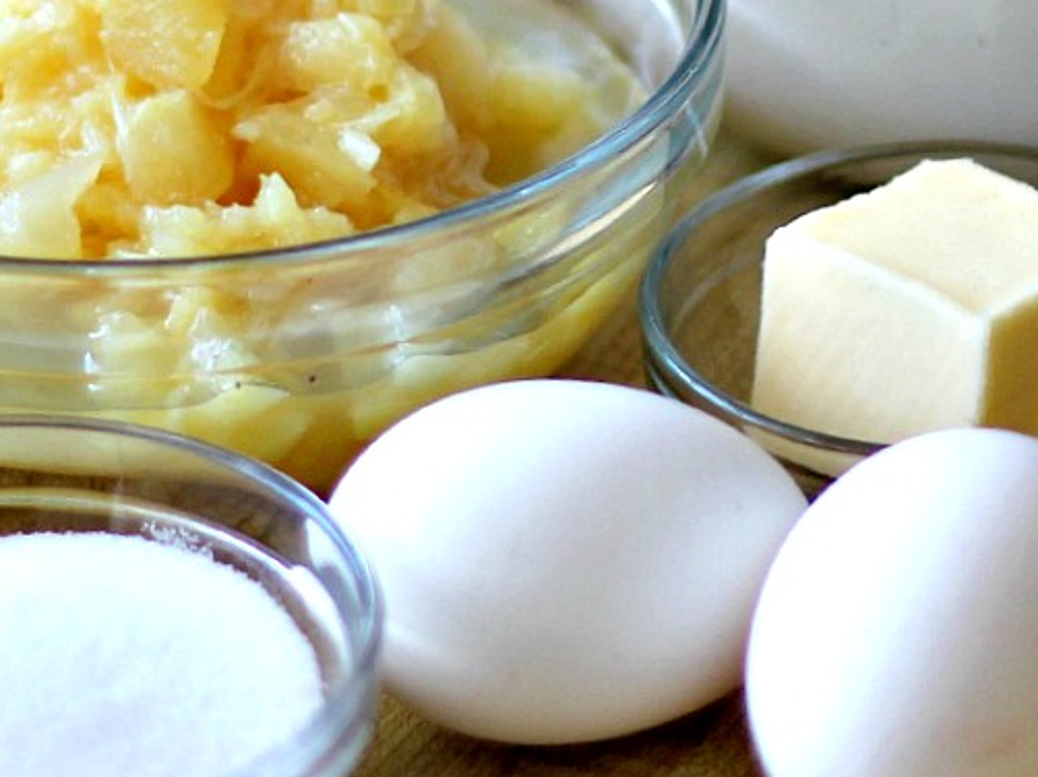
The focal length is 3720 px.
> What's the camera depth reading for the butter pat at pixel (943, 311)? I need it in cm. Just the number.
47.3
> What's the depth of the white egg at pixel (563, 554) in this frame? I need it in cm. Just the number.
44.3
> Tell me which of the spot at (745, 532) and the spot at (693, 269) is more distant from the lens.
spot at (693, 269)
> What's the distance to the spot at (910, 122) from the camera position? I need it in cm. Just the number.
54.8
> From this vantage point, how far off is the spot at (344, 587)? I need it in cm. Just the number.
44.3
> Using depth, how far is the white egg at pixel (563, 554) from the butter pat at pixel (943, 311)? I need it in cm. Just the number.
6.3
